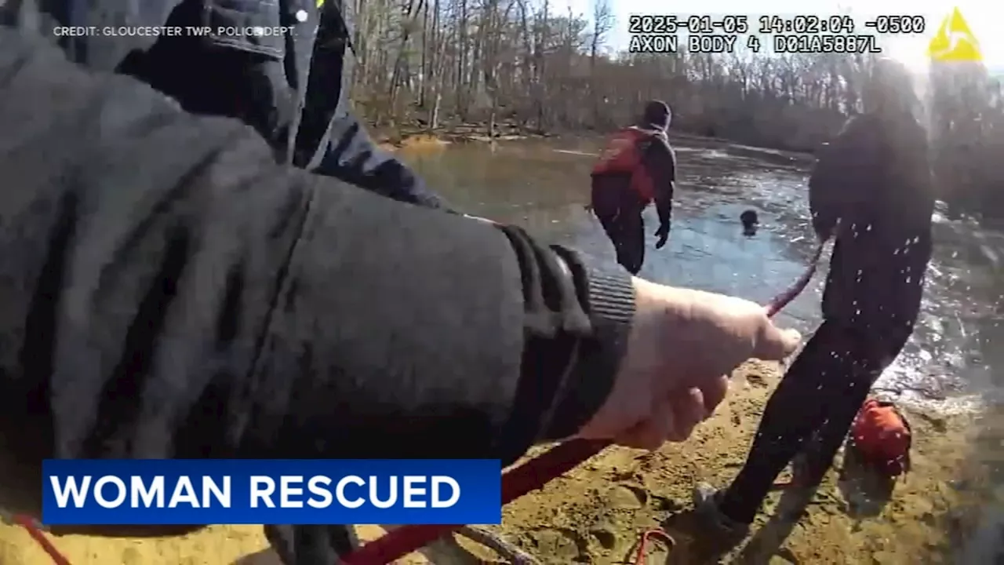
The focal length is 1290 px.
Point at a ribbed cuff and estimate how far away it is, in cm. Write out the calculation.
Position in the image: (594, 348)
Edge pixels: (573, 435), (609, 269)
Apparent span = √((609 − 573)² + (435 − 269)²) = 170 px
Physical span ≈ 9.0 cm
Depth = focal length × physical span / apparent span = 1290 × 9.0 / 170 = 68.3 cm
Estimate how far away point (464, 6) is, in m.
0.902
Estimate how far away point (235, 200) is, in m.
0.623
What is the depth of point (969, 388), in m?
0.930
